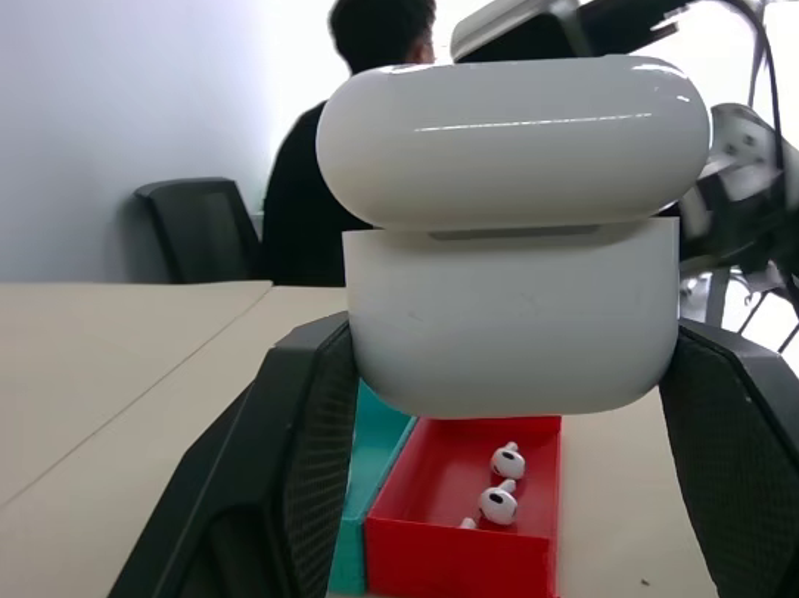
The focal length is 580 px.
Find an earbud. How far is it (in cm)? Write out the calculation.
Location: (507, 463)
Edges: (499, 448), (515, 479)
Apparent size = √((515 - 499)² + (479 - 448)²) = 35 px
True size ≈ 2.0 cm
Distance from the camera = focal length · true size / apparent size = 580 · 2.0 / 35 = 33.1 cm
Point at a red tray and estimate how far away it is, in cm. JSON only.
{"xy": [429, 483], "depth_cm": 34.5}
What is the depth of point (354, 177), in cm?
7.6
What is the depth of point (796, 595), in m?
0.062
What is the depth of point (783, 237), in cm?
28.5
